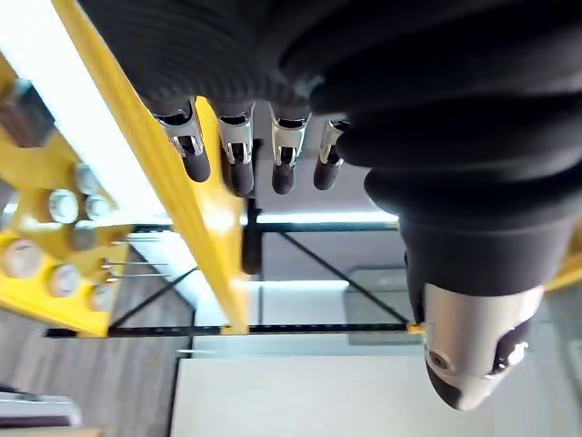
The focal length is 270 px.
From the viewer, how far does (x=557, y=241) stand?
6.1cm

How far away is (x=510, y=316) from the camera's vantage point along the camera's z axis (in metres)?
0.079

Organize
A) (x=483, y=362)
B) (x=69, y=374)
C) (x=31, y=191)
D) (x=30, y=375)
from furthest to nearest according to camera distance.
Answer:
(x=69, y=374), (x=30, y=375), (x=31, y=191), (x=483, y=362)

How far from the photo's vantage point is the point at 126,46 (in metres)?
0.067

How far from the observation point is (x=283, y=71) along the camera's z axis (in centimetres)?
6.3

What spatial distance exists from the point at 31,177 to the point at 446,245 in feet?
2.831

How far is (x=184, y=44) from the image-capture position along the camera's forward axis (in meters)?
0.064

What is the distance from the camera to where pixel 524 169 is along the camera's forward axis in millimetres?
52

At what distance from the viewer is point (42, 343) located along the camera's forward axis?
914 mm

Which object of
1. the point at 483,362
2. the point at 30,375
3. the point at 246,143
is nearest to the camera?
the point at 483,362

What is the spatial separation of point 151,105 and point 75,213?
0.868m

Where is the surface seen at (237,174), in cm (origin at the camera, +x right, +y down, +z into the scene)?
(-3.7, -3.3, 17.0)

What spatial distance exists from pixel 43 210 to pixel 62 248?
0.112 meters

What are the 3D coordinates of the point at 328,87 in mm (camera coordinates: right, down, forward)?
(7, -30, 58)

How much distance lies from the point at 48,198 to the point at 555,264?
911 millimetres

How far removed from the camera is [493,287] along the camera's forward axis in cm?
7.1

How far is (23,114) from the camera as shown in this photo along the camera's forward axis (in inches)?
23.23

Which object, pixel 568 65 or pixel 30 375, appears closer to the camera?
pixel 568 65

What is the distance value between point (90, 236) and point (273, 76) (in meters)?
0.975

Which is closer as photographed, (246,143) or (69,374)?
(246,143)

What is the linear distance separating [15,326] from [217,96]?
1.166 meters

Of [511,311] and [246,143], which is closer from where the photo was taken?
[511,311]

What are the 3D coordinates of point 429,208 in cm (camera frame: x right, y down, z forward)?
(3.1, -0.5, 6.5)
